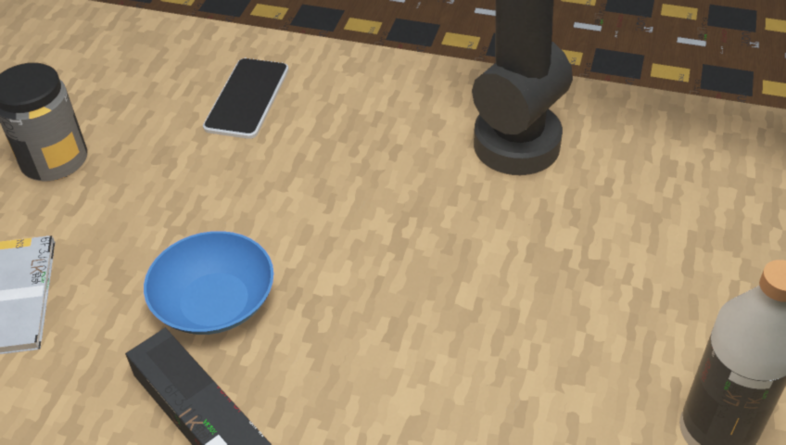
Operator: Compute the norm of the vector from the jar seen at (40, 122) to the bowl seen at (209, 282). Measure in mm. No need to be exact.
Robot: 263 millimetres.
Operator: What distance is the bowl seen at (209, 282) from the camera at? Measure in mm. No need to be exact.
Robot: 999 millimetres.
Operator: What depth would a depth sensor at the camera report for the phone seen at (246, 98)? Measure in mm. No need to be exact.
Robot: 1194 millimetres.
